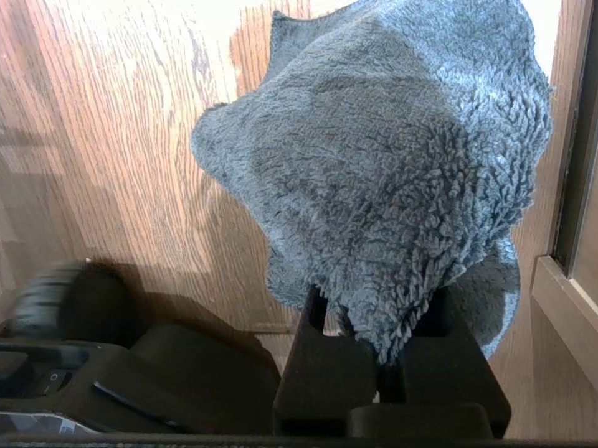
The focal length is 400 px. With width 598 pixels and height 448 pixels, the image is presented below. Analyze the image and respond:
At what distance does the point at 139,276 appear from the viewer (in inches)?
22.07

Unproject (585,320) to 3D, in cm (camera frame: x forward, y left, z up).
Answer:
(36.7, -28.2, -9.5)

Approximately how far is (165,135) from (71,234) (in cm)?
19.5

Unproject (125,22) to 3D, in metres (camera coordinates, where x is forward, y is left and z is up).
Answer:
(0.423, 0.173, 0.204)

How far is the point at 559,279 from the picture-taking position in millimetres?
412

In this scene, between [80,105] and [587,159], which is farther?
[80,105]

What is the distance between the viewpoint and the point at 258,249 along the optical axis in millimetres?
522

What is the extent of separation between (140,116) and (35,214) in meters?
0.20

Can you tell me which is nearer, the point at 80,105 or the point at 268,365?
the point at 80,105

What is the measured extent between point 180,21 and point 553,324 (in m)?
0.52

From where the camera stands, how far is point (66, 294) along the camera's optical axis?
486 millimetres

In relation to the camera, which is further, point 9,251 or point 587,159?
point 9,251

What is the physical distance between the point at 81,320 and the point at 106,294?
0.04 meters

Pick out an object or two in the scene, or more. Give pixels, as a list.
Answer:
- cloth [384, 142]

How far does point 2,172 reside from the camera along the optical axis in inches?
20.35

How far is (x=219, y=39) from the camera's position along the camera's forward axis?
1.363ft

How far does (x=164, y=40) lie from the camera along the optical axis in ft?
1.40

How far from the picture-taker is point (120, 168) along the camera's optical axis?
1.624 feet
